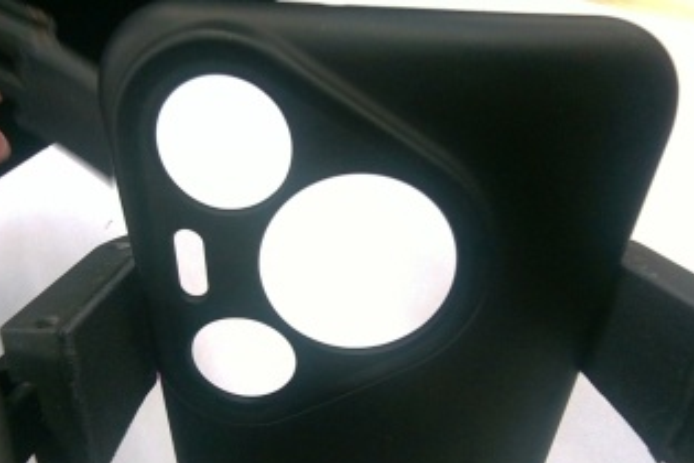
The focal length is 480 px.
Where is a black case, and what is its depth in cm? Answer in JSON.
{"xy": [507, 109], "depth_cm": 6.6}
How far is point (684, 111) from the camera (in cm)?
26.4
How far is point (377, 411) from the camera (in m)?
0.087
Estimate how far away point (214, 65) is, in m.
0.067
